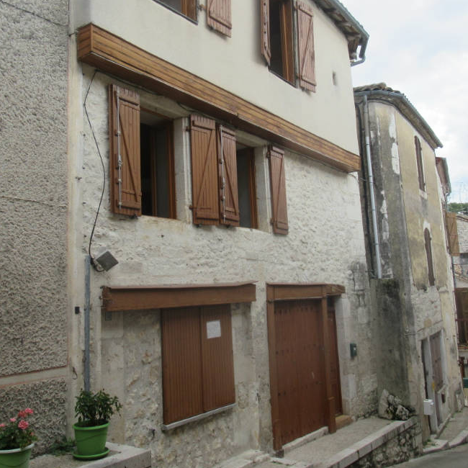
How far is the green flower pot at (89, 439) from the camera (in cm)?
437.1
